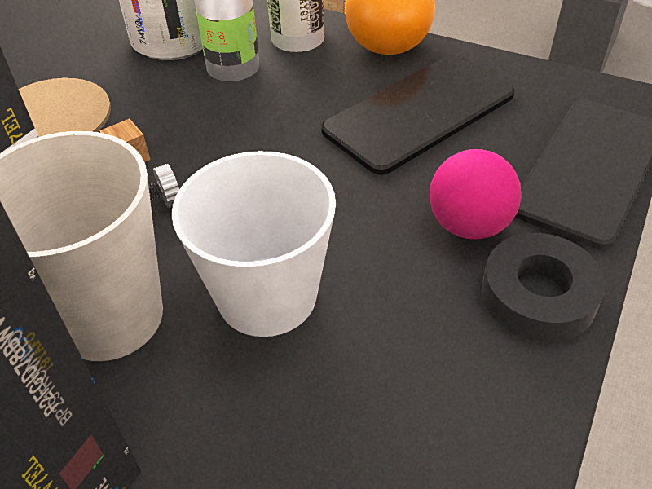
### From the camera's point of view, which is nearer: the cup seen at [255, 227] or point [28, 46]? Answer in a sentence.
The closer one is the cup seen at [255, 227].

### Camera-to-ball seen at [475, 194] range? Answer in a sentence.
It's 41.0 cm away.

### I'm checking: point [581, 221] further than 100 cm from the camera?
Nope

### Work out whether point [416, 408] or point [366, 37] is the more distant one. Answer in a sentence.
It would be point [366, 37].

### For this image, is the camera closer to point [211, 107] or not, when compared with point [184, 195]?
Nope

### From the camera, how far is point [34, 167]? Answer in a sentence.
I'd say 37.0 cm.

